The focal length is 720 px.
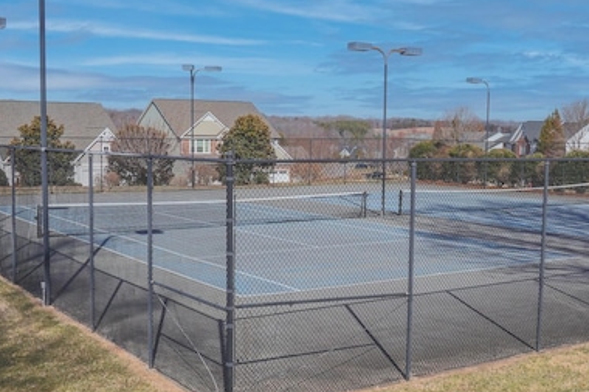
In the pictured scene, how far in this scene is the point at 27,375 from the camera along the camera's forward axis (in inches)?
357

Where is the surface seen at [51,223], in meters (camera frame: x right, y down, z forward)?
(-7.98, 0.91, 24.64)

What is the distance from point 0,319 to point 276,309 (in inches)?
170

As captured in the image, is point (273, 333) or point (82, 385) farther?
point (273, 333)

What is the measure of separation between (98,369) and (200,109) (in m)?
59.8

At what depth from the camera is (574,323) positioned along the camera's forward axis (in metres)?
11.3

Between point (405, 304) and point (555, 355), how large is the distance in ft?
10.6

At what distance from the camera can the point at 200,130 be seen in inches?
2428

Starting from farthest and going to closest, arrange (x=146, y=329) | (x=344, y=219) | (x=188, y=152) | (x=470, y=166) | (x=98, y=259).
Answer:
(x=188, y=152), (x=470, y=166), (x=344, y=219), (x=98, y=259), (x=146, y=329)

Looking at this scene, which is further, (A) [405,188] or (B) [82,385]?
(A) [405,188]

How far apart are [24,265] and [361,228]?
12.4m

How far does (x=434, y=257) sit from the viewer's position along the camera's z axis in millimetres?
17940

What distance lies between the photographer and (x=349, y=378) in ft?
28.8

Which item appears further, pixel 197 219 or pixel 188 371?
pixel 197 219

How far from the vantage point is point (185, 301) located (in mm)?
12882

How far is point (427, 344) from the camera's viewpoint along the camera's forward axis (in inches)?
399

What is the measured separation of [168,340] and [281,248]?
32.9 feet

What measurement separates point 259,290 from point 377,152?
41649 millimetres

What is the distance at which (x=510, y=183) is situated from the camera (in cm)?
3991

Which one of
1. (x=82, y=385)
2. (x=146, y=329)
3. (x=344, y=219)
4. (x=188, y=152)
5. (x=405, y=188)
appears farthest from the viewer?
(x=188, y=152)

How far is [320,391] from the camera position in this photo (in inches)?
329

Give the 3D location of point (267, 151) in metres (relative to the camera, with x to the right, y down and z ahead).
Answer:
(-1.66, -2.82, 45.35)

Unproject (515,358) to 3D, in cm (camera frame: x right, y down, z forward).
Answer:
(298, 220, 960)
